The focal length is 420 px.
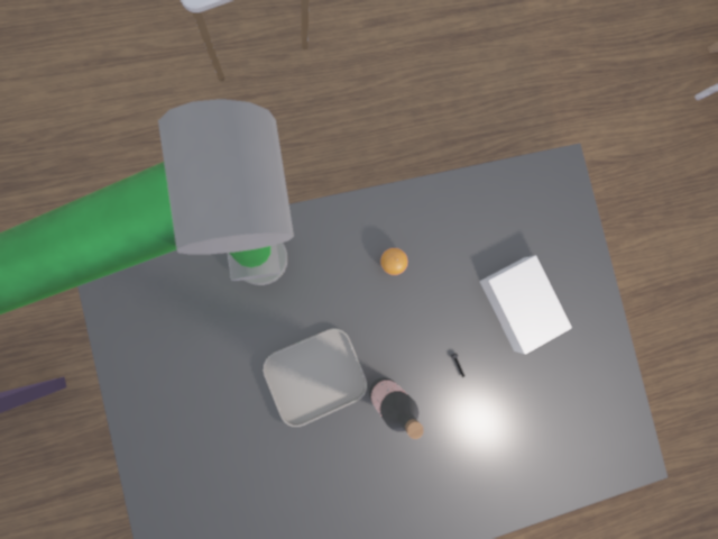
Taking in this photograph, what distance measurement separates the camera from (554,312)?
3.507 ft

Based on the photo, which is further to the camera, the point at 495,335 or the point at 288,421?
the point at 495,335

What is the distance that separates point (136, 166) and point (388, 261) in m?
1.235

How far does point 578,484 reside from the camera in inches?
43.62

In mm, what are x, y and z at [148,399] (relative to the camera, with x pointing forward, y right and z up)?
(984, -491, -302)

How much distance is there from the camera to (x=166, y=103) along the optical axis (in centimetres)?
171.9

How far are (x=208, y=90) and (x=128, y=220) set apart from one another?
1615 millimetres

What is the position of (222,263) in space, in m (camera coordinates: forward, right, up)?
(1.025, -0.331, 0.015)

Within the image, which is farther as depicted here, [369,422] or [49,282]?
[369,422]

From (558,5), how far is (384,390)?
2.034 m

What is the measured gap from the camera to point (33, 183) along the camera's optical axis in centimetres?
163.4

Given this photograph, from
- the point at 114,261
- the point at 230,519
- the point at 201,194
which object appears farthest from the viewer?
the point at 230,519

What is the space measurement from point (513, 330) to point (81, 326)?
1564mm

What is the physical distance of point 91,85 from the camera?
168.5cm

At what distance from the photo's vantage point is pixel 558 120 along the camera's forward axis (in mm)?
1944

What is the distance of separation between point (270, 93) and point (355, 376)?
1295mm

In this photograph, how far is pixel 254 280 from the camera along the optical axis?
0.998 metres

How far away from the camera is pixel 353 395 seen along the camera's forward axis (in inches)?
41.07

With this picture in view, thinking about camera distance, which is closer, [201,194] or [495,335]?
[201,194]

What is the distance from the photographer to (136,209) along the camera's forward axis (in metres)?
0.351

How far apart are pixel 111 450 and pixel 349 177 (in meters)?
1.423

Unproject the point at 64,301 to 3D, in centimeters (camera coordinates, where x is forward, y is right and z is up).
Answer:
(162.2, -113.3, -12.3)

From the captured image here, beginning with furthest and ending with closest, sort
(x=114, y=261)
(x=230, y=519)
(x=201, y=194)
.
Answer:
(x=230, y=519)
(x=114, y=261)
(x=201, y=194)
